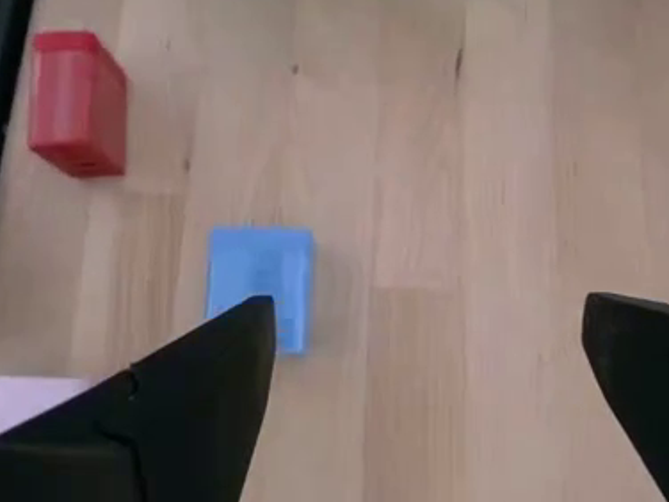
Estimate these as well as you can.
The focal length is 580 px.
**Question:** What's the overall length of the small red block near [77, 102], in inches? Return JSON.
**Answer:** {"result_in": 2.6}

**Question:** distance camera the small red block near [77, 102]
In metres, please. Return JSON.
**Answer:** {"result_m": 0.252}

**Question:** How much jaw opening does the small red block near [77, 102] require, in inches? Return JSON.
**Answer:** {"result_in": 1.8}

